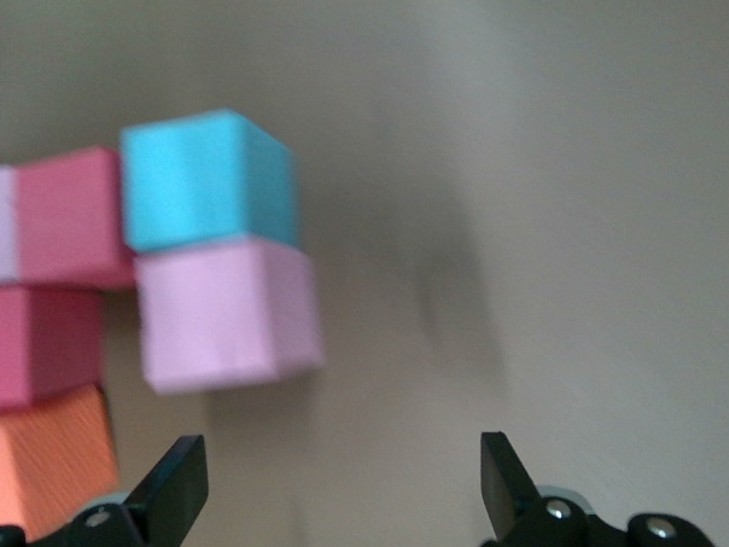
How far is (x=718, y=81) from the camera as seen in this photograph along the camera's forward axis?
21.7 cm

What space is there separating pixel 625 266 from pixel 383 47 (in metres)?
0.17

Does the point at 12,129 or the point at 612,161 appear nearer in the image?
the point at 612,161

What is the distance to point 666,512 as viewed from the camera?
0.685 ft

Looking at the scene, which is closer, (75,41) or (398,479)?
(398,479)

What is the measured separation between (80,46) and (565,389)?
1.215ft

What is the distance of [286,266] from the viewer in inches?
9.11

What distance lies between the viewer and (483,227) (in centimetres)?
24.0

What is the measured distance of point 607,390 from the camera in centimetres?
21.9

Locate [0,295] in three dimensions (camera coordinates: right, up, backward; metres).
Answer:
(-0.185, -0.011, -0.240)

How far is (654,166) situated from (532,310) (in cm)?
9.2

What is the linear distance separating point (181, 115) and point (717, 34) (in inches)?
11.60

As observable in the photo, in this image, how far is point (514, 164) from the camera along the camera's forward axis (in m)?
0.24

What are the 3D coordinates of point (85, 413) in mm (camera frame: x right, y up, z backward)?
(-161, -81, -271)

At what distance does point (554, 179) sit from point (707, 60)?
0.296 feet

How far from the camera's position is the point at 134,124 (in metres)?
0.30

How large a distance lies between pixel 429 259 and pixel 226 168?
0.361ft

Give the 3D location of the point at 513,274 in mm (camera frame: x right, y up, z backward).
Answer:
(75, -1, -234)

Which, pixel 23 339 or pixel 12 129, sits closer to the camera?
pixel 23 339

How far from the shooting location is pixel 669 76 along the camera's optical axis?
223 mm

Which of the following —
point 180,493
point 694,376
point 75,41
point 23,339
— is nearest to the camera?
point 180,493

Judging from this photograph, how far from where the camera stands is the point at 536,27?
24.1cm

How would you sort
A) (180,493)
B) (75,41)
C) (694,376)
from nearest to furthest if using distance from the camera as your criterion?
(180,493) < (694,376) < (75,41)
